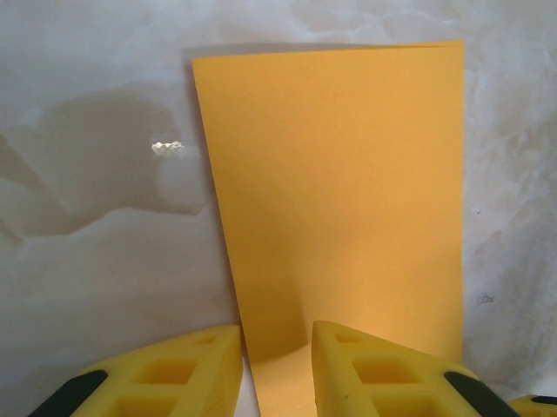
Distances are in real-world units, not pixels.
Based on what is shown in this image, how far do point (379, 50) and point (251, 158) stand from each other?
0.164 ft

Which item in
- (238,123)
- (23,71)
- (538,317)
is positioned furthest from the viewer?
(538,317)

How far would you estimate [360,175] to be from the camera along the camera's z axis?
10.1cm

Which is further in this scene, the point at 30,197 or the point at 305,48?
the point at 305,48

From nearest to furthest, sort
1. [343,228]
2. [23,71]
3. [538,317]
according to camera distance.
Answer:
[23,71], [343,228], [538,317]

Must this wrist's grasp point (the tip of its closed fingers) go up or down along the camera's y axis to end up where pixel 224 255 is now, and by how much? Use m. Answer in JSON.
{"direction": "up", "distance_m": 0.023}

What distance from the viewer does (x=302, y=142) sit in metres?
0.09

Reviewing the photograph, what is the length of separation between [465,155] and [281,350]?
9.5cm

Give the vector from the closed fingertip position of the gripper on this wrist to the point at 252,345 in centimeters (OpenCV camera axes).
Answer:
(-0.6, 0.3, 0.1)

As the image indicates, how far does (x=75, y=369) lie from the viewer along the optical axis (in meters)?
0.07

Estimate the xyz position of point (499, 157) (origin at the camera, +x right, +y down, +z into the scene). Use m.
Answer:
(0.090, -0.022, 0.135)

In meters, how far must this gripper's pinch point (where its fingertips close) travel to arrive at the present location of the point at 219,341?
0.02

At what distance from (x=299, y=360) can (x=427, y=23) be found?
110 millimetres

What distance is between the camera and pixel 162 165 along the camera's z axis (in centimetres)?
7.5

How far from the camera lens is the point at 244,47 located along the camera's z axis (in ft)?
0.26

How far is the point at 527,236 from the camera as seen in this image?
0.16 metres

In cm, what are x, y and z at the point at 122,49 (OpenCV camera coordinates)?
(-3.0, -3.2, 6.7)

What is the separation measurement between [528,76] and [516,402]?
0.452 feet

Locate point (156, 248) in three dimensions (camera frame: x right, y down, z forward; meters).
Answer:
(-0.027, 0.009, 0.078)

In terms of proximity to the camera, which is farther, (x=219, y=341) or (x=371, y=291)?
(x=371, y=291)

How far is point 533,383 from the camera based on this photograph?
194 mm

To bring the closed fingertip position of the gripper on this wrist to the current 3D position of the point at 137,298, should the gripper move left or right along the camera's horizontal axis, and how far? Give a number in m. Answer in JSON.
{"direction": "left", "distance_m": 0.032}

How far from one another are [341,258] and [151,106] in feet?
0.22

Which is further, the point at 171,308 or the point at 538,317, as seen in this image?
the point at 538,317

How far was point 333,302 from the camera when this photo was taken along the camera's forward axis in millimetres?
105

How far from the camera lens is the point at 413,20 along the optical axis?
101 millimetres
